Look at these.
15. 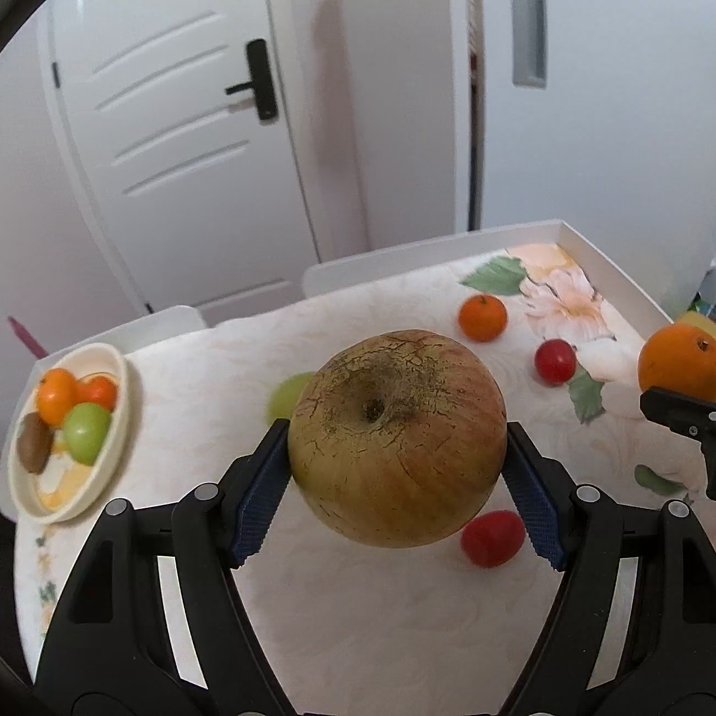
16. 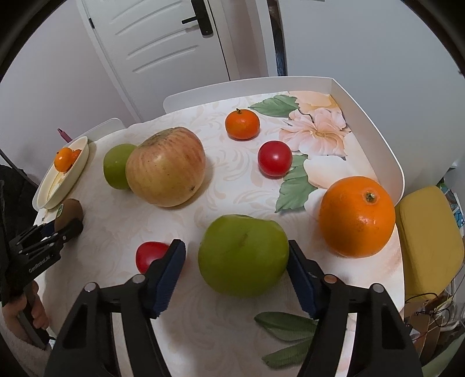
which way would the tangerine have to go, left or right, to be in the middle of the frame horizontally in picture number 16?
left
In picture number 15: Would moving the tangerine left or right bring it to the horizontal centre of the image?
left
